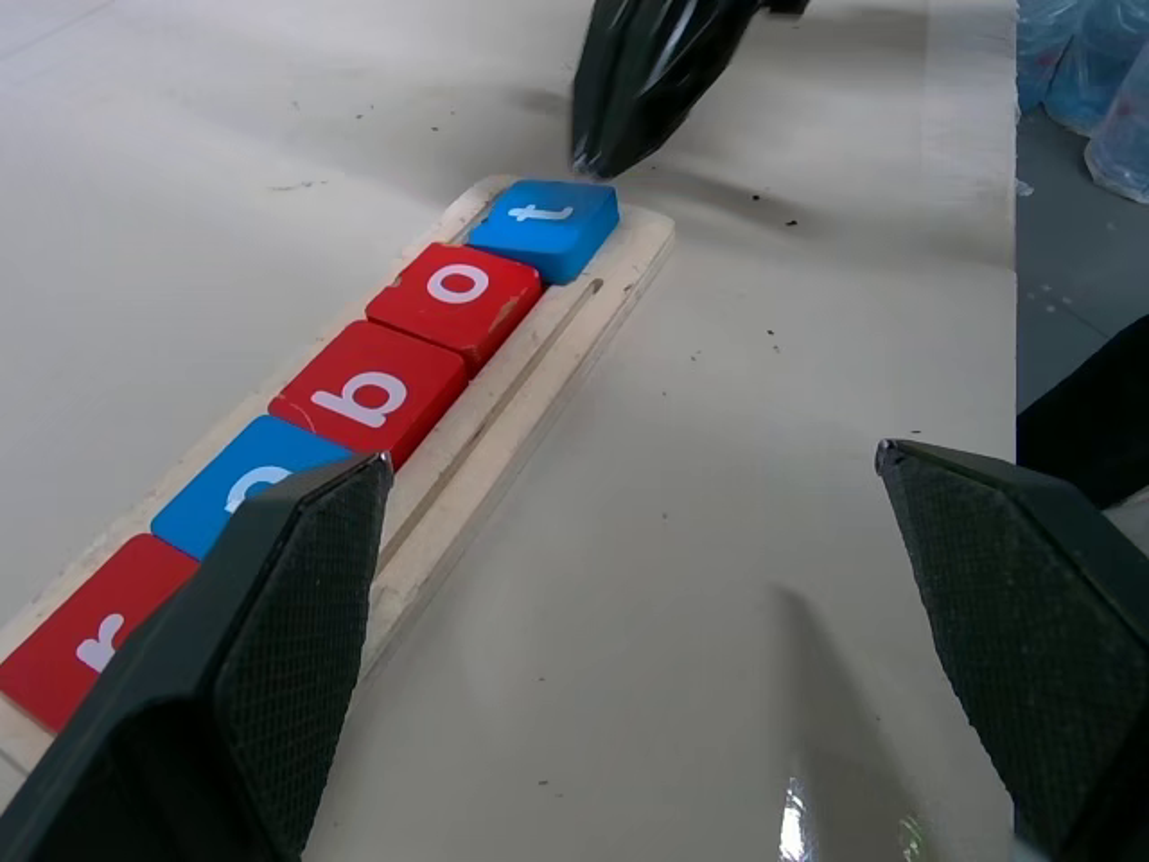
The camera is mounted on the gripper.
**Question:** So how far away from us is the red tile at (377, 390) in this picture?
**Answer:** 14.3cm.

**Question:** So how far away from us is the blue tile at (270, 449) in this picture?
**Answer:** 13.2cm.

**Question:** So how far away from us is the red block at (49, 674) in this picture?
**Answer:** 10.8cm.

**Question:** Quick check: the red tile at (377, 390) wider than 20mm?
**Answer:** Yes.

